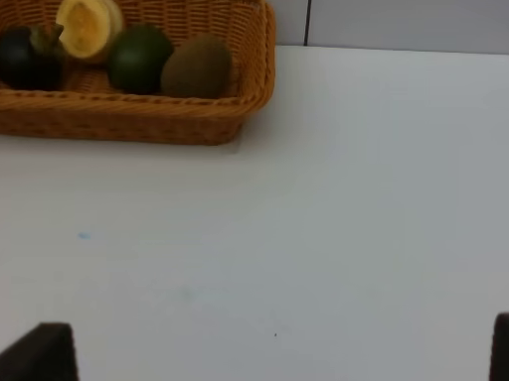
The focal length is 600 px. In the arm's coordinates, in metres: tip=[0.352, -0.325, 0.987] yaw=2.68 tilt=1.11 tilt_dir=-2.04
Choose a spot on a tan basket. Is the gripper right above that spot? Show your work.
Tan basket: at (87, 110)
Spot straight below the gripper: below the image
Gap right in the image ~ -0.143 m
Gap up in the image ~ 0.314 m
Image right, in the arm's axes = (cos(yaw), sin(yaw)) = (cos(2.68), sin(2.68)) = (-0.895, 0.445)
Image up, in the arm's axes = (-sin(yaw), cos(yaw)) = (-0.445, -0.895)
Move = gap right * image right + gap up * image up = -0.143 * (-0.895, 0.445) + 0.314 * (-0.445, -0.895) = (-0.012, -0.345) m
Goal = tip + move = (0.352, -0.325) + (-0.012, -0.345) = (0.340, -0.670) m
Distance to move = sqrt((-0.012)**2 + (-0.345)**2) = 0.345 m
Lined up (within 0.02 m)? 0.345 >= 0.02, so no
